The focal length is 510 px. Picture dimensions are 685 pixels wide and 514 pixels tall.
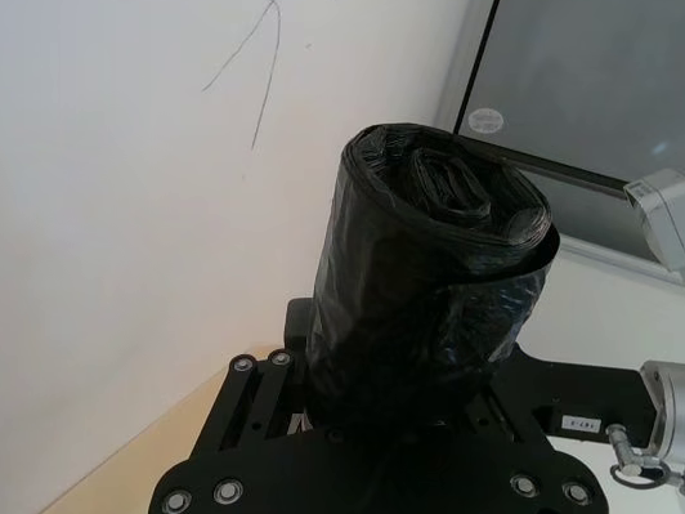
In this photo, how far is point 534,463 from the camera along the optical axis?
0.380ft

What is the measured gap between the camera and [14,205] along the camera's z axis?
244 millimetres

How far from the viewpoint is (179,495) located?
107 mm

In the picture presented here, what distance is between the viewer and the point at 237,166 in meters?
0.438

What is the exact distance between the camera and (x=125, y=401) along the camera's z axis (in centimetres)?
39.7

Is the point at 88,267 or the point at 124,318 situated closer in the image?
the point at 88,267

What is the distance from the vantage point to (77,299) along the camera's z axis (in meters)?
0.308

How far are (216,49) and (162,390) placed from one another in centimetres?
29.1

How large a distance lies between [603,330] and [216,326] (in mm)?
680

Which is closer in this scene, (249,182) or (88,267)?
(88,267)

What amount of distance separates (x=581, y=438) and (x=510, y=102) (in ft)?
3.335

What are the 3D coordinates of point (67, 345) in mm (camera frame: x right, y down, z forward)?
(-171, 55, 312)

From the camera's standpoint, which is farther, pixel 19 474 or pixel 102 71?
pixel 19 474

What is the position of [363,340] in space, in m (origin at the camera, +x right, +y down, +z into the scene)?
(0.005, 0.019, 0.117)

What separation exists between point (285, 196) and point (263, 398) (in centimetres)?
42.6

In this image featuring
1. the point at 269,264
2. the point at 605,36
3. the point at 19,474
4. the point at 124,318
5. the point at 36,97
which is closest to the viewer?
the point at 36,97

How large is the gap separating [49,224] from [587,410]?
30.5cm

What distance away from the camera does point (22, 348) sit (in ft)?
0.908

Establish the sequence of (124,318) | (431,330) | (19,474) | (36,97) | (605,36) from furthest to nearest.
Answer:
(605,36)
(124,318)
(19,474)
(36,97)
(431,330)

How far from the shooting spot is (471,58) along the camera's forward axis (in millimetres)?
1174

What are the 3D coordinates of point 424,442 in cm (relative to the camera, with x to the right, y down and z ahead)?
(2.0, 4.5, 12.2)

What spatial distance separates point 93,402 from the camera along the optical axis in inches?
14.03

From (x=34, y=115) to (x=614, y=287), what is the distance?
86.9 centimetres
